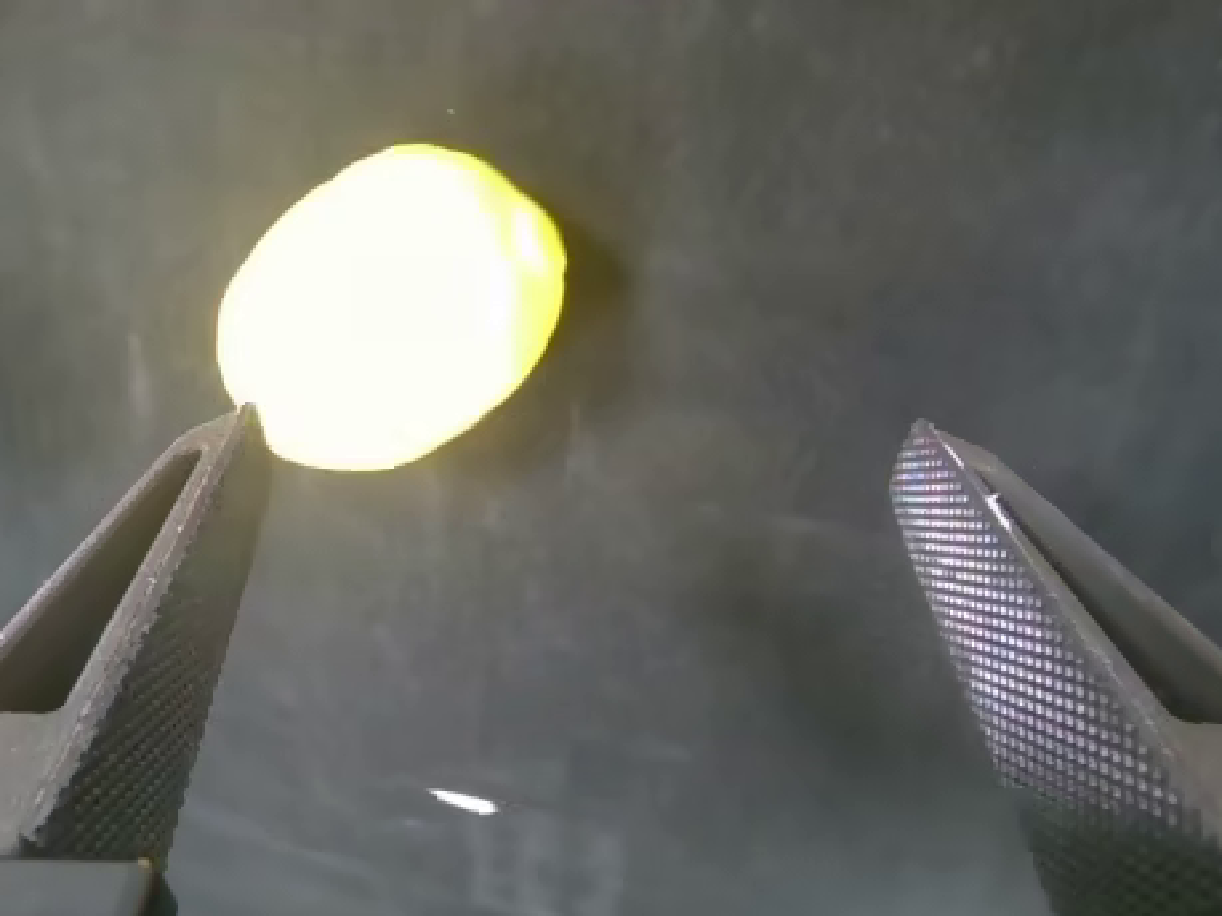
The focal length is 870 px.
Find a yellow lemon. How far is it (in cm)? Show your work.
Position in the image: (395, 294)
Edges: (306, 198), (477, 419)
Size in the image = sqrt((477 - 306)^2 + (419 - 198)^2) = 279 px
Real size: about 5.8 cm
Distance = focal length * real size / size in the image = 870 * 5.8 / 279 = 18.1 cm
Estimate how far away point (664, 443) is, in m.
0.217
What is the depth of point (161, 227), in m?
0.237
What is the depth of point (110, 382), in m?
0.262
